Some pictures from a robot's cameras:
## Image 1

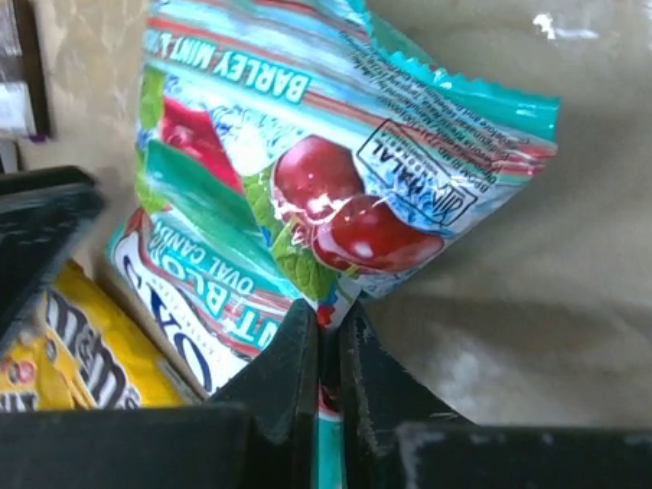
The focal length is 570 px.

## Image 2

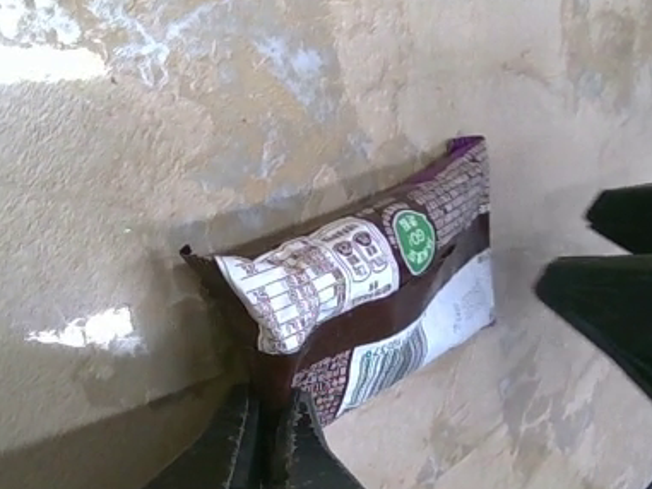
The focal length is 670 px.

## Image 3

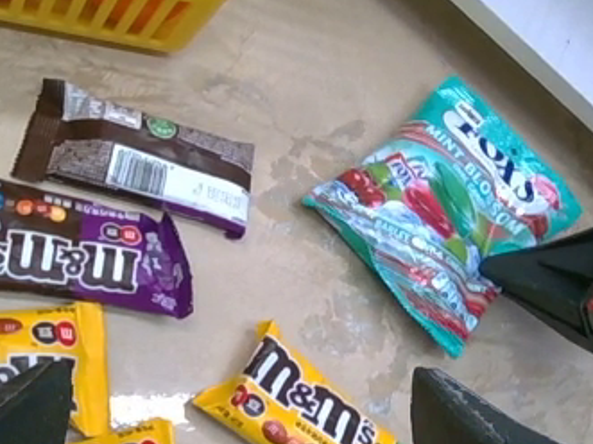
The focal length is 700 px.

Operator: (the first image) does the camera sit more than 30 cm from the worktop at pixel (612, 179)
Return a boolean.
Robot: False
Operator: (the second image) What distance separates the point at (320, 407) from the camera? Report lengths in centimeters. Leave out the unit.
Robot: 14.7
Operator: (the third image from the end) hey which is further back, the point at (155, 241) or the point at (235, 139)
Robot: point at (155, 241)
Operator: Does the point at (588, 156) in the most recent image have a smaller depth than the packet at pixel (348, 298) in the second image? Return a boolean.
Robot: False
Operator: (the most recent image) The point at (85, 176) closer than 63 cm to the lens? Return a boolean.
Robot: True
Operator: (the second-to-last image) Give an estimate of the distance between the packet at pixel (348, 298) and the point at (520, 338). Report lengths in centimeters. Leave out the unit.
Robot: 13.0
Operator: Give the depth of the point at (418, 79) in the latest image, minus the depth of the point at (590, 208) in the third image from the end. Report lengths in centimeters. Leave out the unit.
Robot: 41.8
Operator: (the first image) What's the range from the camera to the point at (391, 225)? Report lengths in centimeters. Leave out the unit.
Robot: 10.3
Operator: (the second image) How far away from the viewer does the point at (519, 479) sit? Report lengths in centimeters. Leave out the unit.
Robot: 25.9
